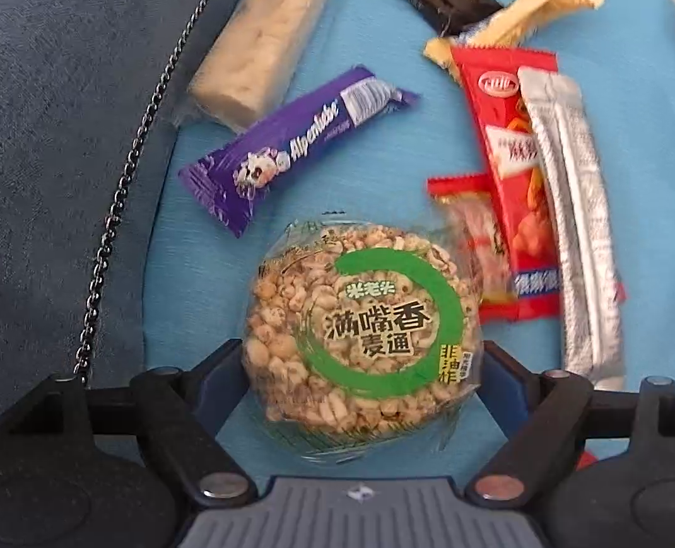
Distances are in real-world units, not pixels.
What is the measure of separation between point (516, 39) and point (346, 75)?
0.106 m

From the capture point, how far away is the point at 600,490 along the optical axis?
0.182 ft

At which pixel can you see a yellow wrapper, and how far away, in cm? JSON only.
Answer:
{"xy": [535, 11], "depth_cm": 21.9}

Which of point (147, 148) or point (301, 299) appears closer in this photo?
point (301, 299)

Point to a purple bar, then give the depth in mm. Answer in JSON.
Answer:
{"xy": [295, 144], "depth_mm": 194}

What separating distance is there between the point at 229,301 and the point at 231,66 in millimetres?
115

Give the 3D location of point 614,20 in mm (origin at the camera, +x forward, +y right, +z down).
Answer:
(263, 202, -184)

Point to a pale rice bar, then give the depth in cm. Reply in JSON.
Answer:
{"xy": [264, 49], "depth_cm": 21.6}

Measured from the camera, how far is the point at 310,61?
0.789 feet

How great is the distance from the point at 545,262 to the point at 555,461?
0.154 m

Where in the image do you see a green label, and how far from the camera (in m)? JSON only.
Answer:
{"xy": [361, 333], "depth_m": 0.131}

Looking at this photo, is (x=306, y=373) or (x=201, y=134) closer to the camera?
(x=306, y=373)

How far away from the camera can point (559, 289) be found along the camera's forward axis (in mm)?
193

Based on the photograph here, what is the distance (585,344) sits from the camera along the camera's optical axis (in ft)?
0.613

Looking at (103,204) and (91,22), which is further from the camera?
(103,204)

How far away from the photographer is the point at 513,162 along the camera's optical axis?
0.209 metres

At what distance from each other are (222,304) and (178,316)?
2.1cm

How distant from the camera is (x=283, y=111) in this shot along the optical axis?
7.73 inches

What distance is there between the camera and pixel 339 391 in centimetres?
12.7

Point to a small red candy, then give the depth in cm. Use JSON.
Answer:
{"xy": [472, 232], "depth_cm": 19.8}

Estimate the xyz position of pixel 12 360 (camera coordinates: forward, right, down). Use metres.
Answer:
(0.114, -0.097, 0.028)

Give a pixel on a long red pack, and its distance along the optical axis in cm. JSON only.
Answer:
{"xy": [510, 156], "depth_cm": 21.0}

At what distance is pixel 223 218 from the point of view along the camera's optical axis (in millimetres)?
191
